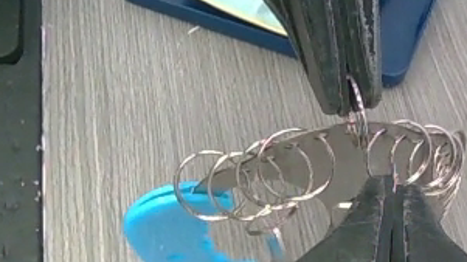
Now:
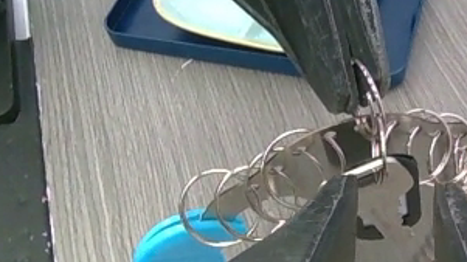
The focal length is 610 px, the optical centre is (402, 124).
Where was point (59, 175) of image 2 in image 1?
[56, 125]
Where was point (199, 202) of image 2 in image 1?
[192, 176]
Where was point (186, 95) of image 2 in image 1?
[190, 62]
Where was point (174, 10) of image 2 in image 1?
out of view
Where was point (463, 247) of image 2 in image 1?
on the gripper
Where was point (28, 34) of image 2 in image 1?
out of view
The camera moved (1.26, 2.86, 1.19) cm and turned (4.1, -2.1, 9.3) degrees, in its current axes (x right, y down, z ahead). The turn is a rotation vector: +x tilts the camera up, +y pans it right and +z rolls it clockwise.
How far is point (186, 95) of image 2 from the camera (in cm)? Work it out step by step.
Same point in image 1: (190, 62)
Lens distortion: small
With the camera's turn undone = (190, 62) rotated by (-4.1, 2.1, -9.3) degrees = (212, 139)
Parallax in y = 139 - 95 = 44 px
Pixels from centre = 139 - 124 = 15 px
Depth = (focal length * move down - pixels from centre * move ahead) / parallax = (610 * 2.86 - 15 * 1.19) / 44 = (1744.6 - 17.85) / 44 = 1726.75 / 44 = 39.2 cm
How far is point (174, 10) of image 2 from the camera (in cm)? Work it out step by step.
Same point in image 1: out of view, so can't triangulate
Depth by eye ~ 40.9 cm
